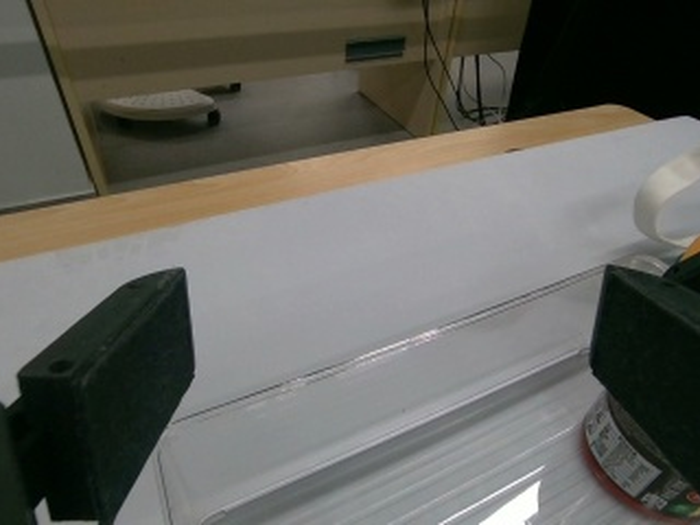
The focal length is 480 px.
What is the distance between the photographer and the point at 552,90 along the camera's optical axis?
56.73 inches

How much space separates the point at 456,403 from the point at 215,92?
210.7 centimetres

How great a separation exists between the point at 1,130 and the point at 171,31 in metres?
0.49

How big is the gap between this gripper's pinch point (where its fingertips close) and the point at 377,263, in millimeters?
244

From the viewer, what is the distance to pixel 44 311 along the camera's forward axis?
0.30 m

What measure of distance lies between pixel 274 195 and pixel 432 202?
14.7 cm

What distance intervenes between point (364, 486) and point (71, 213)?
1.130 feet

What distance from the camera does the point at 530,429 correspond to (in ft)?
0.84

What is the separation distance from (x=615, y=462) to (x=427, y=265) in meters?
0.17

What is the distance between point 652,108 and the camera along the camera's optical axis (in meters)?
1.22

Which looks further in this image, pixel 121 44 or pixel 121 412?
pixel 121 44

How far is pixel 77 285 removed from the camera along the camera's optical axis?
1.059ft

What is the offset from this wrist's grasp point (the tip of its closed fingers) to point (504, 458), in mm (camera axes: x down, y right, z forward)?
(93, 71, 130)

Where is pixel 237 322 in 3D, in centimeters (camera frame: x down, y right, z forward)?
(3.9, -7.2, 30.5)

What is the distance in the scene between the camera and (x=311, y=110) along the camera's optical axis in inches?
79.11

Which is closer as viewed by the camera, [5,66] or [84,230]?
[84,230]

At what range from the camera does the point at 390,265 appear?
35.5 centimetres

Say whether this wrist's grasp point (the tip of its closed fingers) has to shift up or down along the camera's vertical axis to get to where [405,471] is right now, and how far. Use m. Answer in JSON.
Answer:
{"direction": "down", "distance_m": 0.096}

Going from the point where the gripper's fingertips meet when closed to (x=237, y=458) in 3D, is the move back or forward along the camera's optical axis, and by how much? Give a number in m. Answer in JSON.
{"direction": "forward", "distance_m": 0.122}

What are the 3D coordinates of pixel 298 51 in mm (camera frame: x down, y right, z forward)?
(-624, -152, 1396)

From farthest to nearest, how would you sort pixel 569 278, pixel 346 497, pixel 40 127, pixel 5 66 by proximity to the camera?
pixel 40 127
pixel 5 66
pixel 569 278
pixel 346 497

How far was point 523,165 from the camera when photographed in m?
0.48

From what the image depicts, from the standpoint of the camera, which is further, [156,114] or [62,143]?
[156,114]

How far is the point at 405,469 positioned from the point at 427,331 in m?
0.10

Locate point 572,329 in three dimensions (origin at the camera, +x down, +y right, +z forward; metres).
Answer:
(0.044, 0.147, 0.315)

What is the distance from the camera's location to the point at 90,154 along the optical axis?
1.30 m

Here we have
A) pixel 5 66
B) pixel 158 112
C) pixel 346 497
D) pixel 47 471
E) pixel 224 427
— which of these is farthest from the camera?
pixel 158 112
